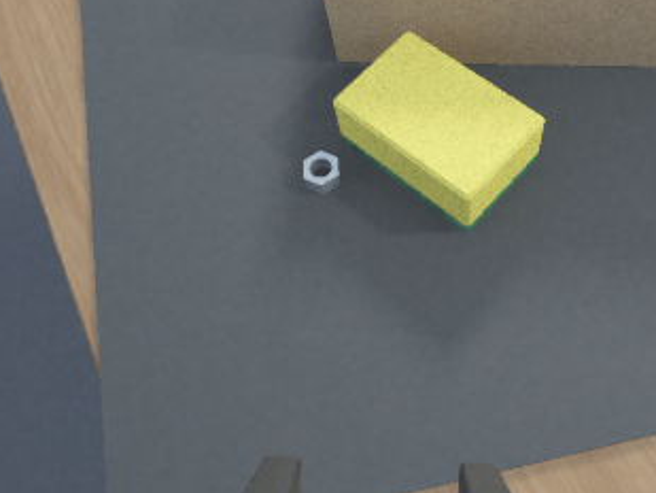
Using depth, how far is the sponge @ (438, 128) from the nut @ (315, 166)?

About 7.7 cm.

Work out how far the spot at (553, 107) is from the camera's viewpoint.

About 40.4 cm.

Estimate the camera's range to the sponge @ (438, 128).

About 36.6 cm.

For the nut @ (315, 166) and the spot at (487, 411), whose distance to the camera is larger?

The nut @ (315, 166).

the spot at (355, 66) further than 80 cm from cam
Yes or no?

No.

